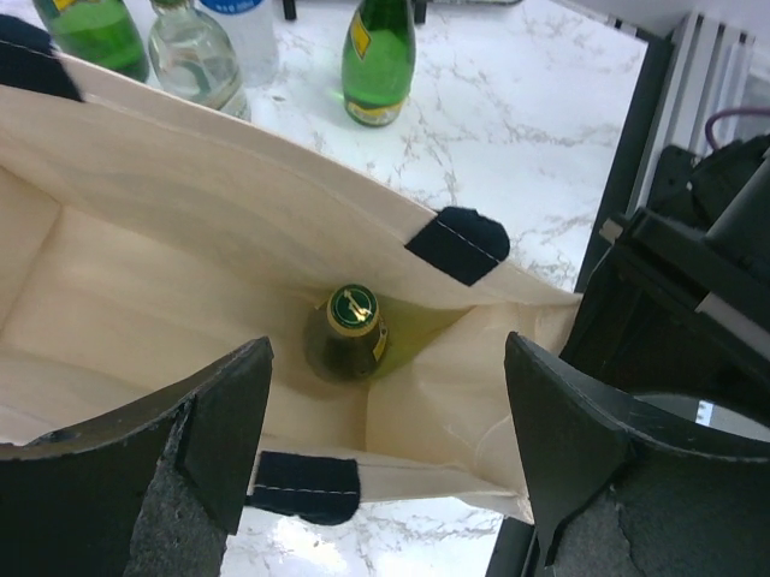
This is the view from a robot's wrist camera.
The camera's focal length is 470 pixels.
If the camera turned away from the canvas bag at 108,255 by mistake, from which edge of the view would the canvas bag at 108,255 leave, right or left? left
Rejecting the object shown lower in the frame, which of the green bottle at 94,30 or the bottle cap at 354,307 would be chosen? the green bottle
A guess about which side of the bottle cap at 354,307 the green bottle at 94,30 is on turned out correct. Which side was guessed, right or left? left
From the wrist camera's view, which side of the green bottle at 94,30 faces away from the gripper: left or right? left
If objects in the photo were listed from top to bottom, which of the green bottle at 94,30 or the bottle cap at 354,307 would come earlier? the green bottle
